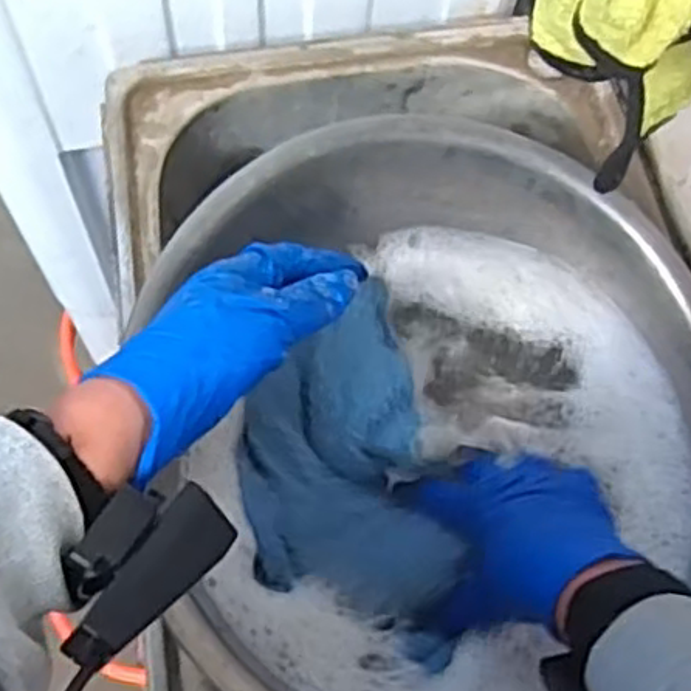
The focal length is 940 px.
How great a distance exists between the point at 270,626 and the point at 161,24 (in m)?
0.436

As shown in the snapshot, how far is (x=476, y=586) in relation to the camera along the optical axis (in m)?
0.537

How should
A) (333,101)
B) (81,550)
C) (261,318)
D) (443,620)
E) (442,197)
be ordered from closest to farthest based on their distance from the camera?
(81,550)
(261,318)
(443,620)
(442,197)
(333,101)

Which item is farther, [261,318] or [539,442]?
[539,442]

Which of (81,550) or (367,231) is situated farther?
(367,231)

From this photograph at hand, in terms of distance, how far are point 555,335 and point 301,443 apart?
7.17 inches

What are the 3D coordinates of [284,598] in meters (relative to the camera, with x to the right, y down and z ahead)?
(-0.034, 0.142, 0.536)

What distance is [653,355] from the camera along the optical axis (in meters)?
0.610

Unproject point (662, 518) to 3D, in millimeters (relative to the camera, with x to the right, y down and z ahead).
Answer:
(191, 104, 568)

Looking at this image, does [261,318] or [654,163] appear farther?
[654,163]

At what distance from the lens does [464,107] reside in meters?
0.752

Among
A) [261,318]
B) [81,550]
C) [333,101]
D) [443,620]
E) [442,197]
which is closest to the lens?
[81,550]

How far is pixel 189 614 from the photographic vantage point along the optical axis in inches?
18.29

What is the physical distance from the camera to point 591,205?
593 millimetres

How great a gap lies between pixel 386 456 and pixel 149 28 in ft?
1.195

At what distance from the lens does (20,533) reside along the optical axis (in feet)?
1.086

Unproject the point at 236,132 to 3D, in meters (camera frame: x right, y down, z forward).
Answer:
(-0.082, -0.162, 0.714)

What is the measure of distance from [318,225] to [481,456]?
0.599ft

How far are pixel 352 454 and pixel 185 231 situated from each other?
171mm

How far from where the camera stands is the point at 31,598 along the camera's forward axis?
13.06 inches

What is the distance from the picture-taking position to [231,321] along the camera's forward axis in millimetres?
397

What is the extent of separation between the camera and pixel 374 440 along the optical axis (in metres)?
0.581

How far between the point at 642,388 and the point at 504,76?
0.265 meters
